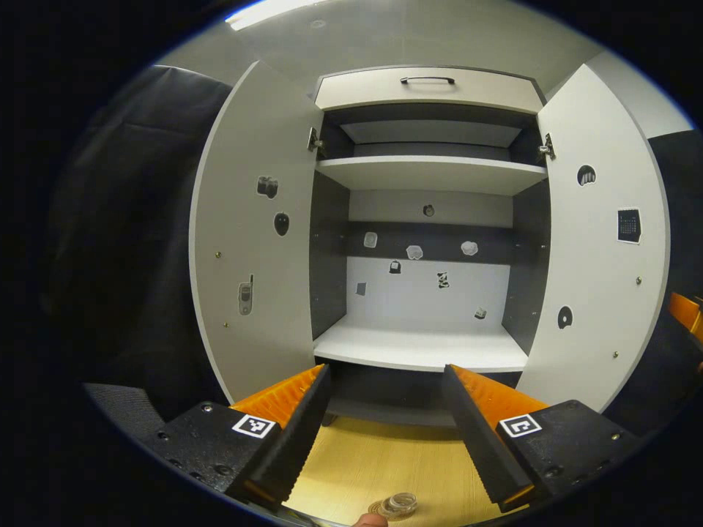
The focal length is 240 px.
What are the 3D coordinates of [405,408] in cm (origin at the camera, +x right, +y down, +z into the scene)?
(11.7, 40.9, 46.4)

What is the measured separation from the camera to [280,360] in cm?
35.7

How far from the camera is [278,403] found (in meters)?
0.096

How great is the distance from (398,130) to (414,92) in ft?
0.636

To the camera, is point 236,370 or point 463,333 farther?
point 463,333

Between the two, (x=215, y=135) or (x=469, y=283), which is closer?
(x=215, y=135)

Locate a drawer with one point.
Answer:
(427, 87)

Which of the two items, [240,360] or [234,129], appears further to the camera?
[240,360]

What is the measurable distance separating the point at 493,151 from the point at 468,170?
273mm

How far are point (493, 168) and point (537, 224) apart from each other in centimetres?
16.8

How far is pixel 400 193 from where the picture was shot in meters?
0.628

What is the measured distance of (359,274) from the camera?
694 millimetres

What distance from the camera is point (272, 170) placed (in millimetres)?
320

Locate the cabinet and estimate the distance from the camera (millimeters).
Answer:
(425, 219), 611 millimeters

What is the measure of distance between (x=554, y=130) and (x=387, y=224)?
0.511 metres

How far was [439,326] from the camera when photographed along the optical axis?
0.582 m

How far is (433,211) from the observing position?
1.974ft

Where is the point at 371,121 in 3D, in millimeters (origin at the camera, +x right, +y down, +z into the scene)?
(34, -407, 491)

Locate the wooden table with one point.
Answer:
(389, 461)

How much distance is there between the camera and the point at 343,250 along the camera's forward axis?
66.3 centimetres
